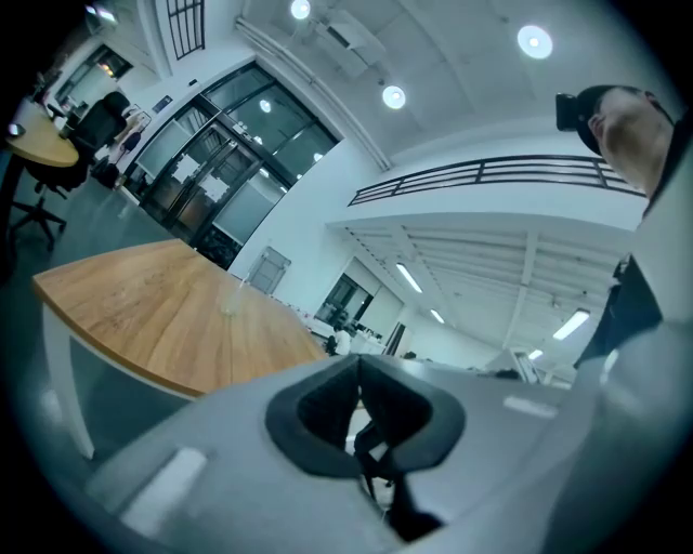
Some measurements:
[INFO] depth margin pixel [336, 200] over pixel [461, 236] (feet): 5
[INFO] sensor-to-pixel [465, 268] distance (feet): 7
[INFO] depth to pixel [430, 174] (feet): 7
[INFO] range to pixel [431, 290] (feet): 11
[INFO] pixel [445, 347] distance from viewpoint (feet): 14
